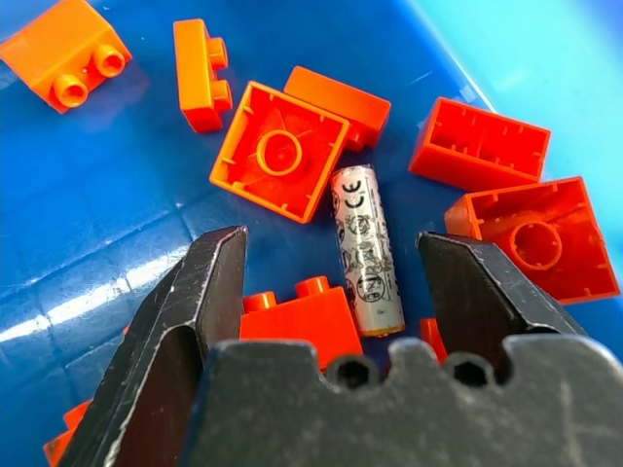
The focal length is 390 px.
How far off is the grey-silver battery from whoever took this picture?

12.2 centimetres

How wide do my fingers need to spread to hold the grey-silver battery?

1.6 centimetres

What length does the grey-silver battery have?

5.5 centimetres

